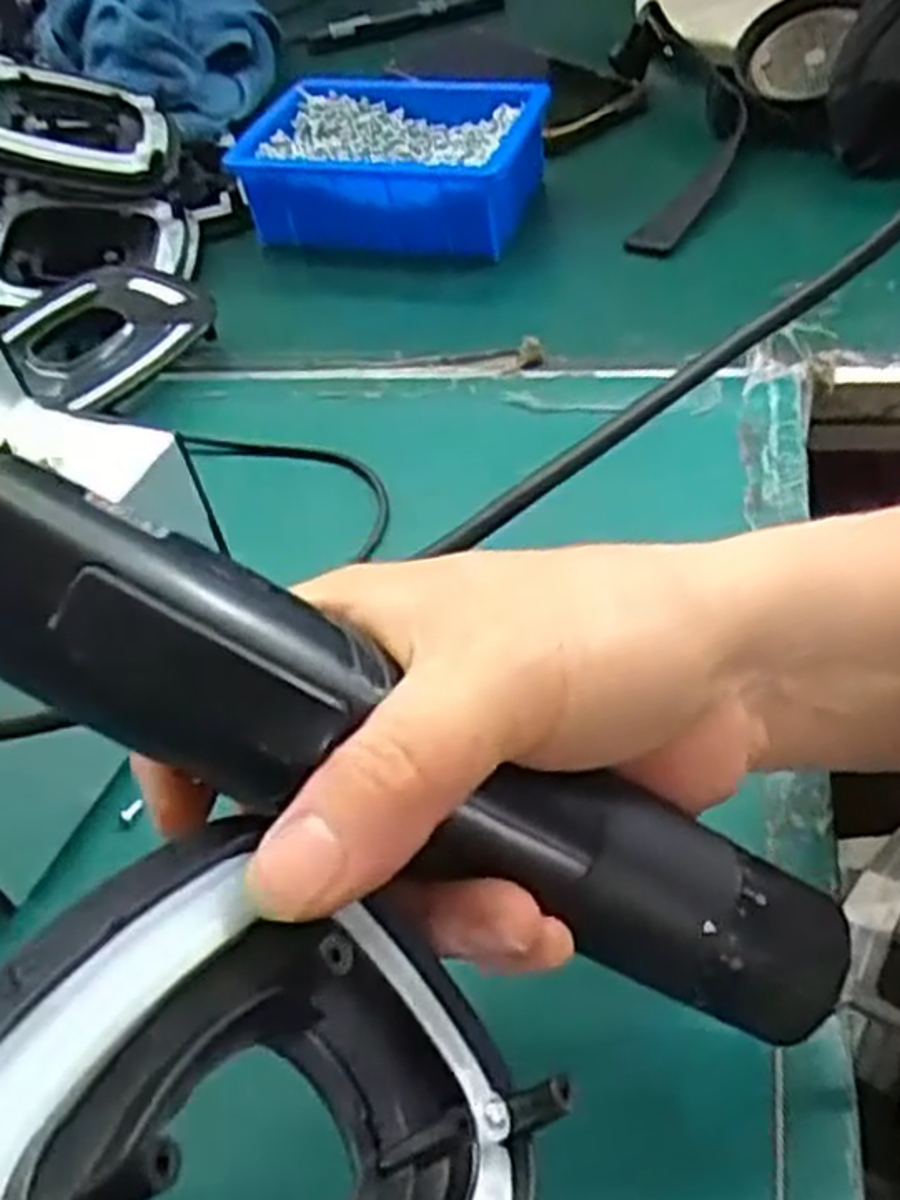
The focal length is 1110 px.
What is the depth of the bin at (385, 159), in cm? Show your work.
Edges: (224, 156), (544, 171)
True size ≈ 16.7 cm
Apparent size = √((544 − 224)² + (171 − 156)²) = 320 px
Depth = focal length × true size / apparent size = 1110 × 16.7 / 320 = 57.9 cm
